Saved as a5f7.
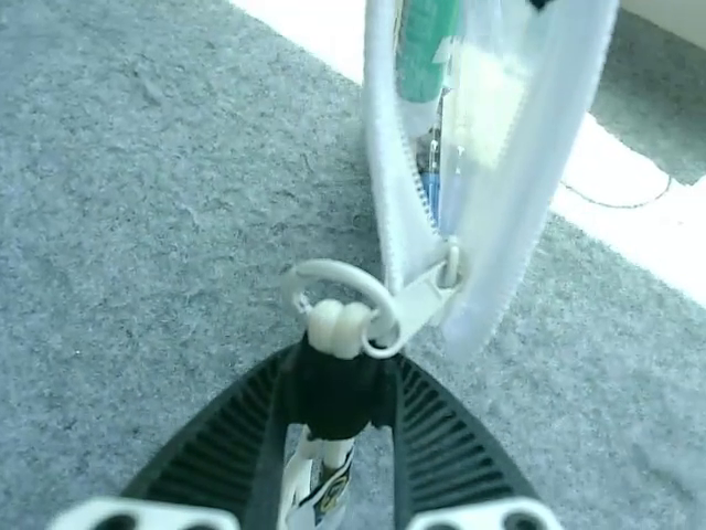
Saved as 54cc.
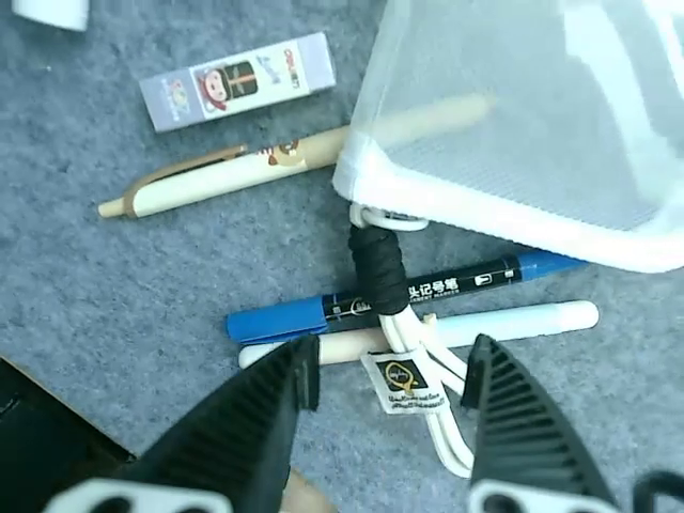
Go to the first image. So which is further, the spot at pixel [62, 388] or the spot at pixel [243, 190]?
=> the spot at pixel [243, 190]
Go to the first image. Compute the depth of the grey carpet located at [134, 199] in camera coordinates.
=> around 28 cm
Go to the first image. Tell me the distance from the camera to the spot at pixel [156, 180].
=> around 29 cm
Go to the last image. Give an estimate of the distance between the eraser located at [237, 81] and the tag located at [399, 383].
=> around 12 cm
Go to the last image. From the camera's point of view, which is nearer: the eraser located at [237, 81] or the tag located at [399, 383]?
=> the eraser
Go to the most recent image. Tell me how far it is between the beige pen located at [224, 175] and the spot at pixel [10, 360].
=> around 13 cm
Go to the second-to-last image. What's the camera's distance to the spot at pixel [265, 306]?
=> around 26 cm
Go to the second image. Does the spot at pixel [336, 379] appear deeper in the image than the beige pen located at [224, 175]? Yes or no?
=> yes
